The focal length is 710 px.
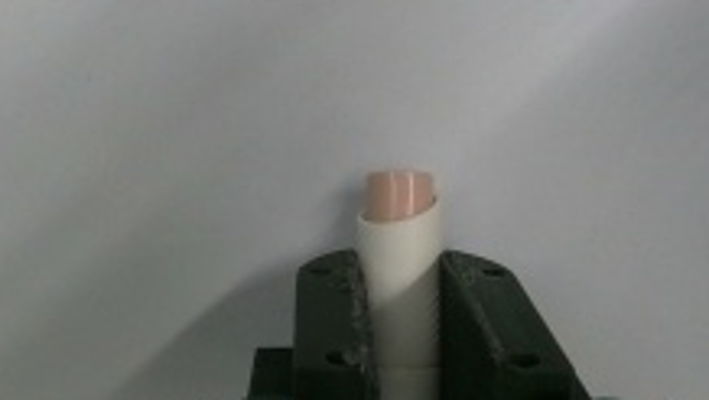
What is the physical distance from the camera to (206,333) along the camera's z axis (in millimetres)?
112

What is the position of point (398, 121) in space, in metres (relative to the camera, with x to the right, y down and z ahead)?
(0.007, -0.013, 0.120)

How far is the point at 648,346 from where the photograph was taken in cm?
11.7

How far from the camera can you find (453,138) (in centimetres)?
12.0

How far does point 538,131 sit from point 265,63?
0.047 metres

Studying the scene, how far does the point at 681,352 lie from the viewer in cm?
11.7

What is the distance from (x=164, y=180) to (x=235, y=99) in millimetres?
18

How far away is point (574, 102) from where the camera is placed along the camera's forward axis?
0.123 m

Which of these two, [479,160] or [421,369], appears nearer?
[421,369]

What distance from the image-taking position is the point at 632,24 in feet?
0.413

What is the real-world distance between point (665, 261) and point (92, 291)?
95 mm

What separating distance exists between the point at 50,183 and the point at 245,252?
0.033m

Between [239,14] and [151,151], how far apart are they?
0.027 m

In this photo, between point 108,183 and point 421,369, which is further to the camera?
point 108,183

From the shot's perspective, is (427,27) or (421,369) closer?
(421,369)

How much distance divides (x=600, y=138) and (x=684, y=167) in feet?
0.051

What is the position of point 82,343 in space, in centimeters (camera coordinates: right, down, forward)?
(-4.3, 2.3, 11.0)

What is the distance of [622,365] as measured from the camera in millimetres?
116

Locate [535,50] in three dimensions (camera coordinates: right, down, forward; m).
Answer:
(0.031, -0.025, 0.124)

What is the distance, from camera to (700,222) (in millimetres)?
121

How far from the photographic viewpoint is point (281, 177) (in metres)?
0.117
